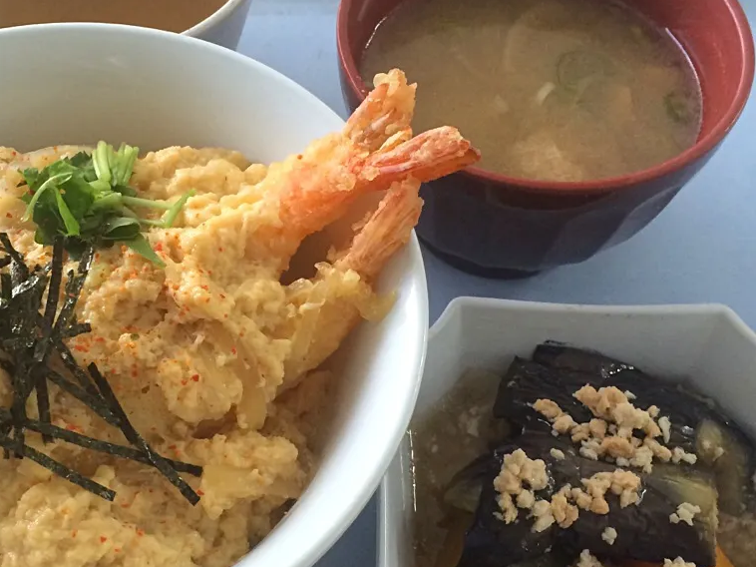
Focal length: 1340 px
How long is it, the simmered eggplant at pixel 591,527? Report lengths in centimeters. Answer in a sentence.
Answer:
My estimate is 6.2 centimetres.
Could you estimate how far the green herb leaf at pixel 96,201 is from the camera? Report lengths in centimeters. Tell me briefly.
Answer:
31.6 centimetres, roughly.
How far into the scene is the simmered eggplant at pixel 591,527, counting from the camera? Report lengths in centimeters. Tell me briefly.
Answer:
About 34.7 centimetres.
